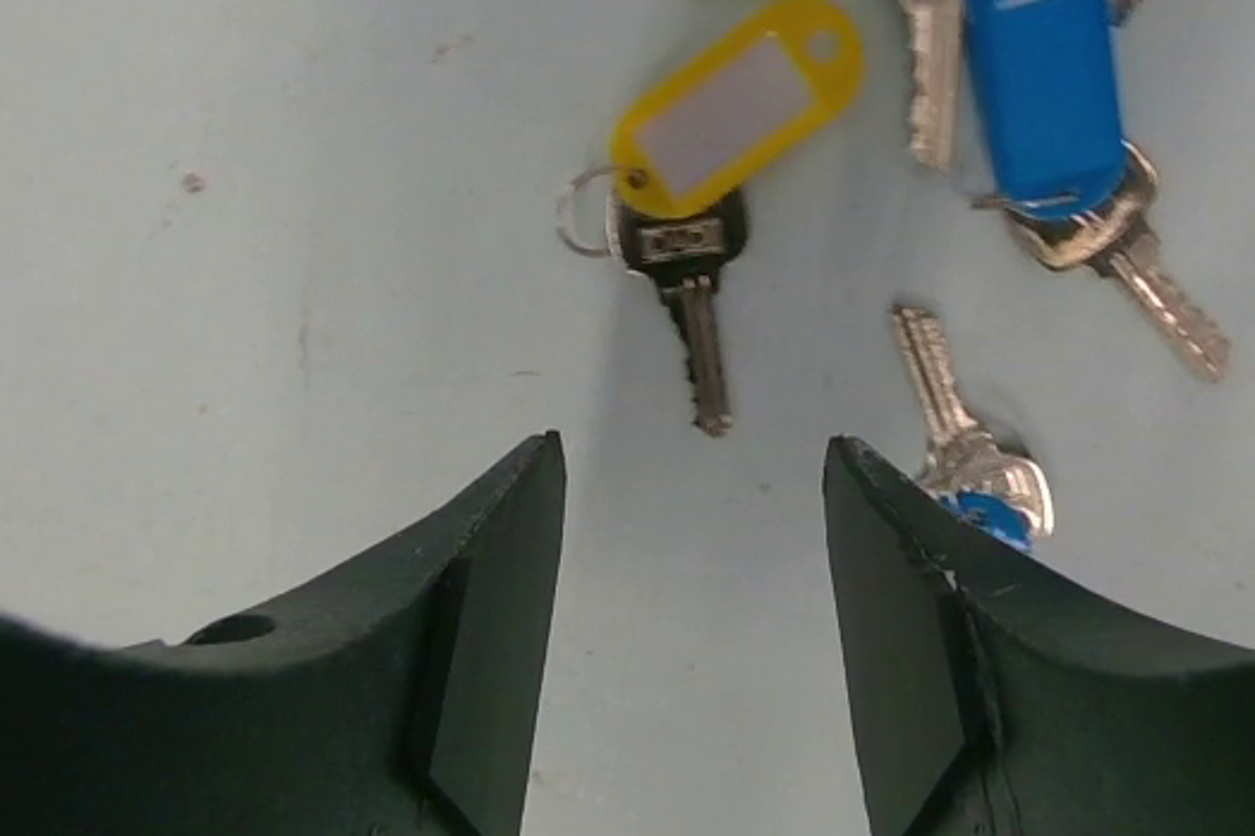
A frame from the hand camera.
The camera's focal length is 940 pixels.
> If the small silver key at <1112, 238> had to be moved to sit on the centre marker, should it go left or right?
left
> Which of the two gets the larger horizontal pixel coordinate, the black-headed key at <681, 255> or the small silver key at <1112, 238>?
the small silver key
